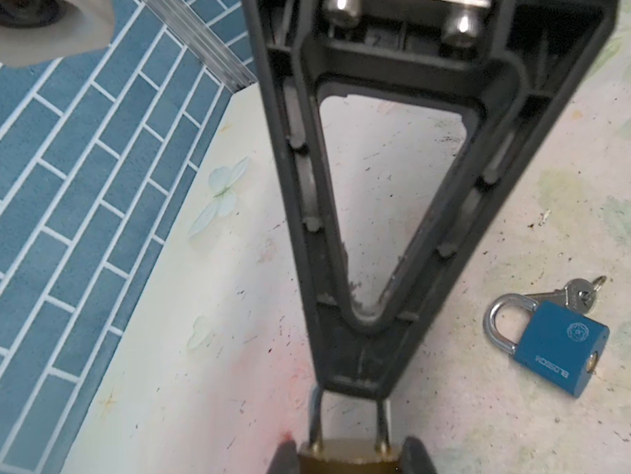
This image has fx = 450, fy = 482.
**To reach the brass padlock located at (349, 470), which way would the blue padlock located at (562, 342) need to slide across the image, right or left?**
left

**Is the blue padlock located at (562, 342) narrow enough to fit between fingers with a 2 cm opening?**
No.

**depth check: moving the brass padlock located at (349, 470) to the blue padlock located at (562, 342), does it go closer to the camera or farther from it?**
farther

